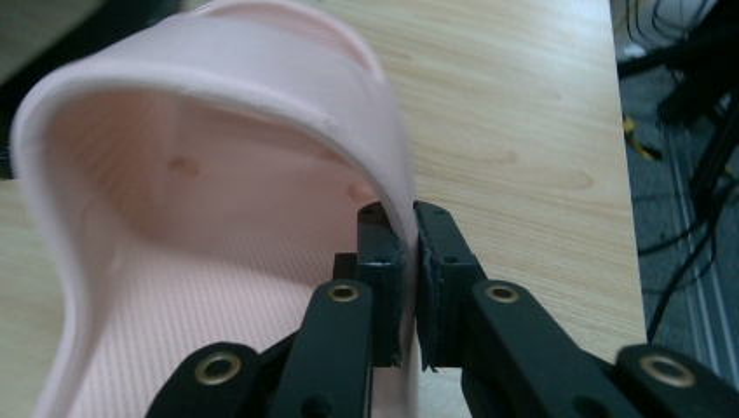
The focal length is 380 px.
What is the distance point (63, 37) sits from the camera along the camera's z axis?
0.214 m

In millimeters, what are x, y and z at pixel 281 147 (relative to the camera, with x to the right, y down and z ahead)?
(-36, -25, 155)

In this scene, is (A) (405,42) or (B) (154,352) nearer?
(B) (154,352)

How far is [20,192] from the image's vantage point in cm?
16.4

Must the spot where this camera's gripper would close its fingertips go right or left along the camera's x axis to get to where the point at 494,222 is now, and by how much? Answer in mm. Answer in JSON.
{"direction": "right", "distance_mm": 49}

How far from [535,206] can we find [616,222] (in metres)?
0.039

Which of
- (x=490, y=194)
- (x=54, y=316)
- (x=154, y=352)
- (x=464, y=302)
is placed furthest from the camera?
(x=490, y=194)

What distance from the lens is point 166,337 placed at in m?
0.104

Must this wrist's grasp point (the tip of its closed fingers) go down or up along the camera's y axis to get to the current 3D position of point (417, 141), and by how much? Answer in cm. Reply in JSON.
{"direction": "up", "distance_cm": 4.1}

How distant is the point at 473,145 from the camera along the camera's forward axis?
20.0cm

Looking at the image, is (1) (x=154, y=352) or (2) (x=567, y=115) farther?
(2) (x=567, y=115)

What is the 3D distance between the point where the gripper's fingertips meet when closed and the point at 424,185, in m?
0.076

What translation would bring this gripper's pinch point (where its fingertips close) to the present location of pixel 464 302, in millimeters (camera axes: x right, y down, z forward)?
(9, 11, -41)

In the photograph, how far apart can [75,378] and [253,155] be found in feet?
0.296

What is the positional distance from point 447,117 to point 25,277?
0.202 meters

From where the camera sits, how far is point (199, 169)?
0.465 feet

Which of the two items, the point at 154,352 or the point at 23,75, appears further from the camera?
the point at 23,75

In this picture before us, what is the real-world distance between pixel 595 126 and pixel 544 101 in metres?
0.031

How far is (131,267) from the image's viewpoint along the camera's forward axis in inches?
4.79

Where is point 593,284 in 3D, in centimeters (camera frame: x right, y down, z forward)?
(9.7, 3.3, 16.3)

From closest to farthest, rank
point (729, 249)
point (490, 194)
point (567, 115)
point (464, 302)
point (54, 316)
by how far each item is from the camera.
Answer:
1. point (464, 302)
2. point (54, 316)
3. point (490, 194)
4. point (567, 115)
5. point (729, 249)

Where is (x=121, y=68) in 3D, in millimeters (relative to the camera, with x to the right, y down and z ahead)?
(-47, -27, 72)

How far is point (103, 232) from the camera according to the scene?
10.3 cm

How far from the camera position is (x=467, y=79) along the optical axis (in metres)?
0.227

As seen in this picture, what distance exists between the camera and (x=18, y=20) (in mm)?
221

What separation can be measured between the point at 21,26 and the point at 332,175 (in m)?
0.218

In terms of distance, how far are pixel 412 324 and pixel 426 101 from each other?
154mm
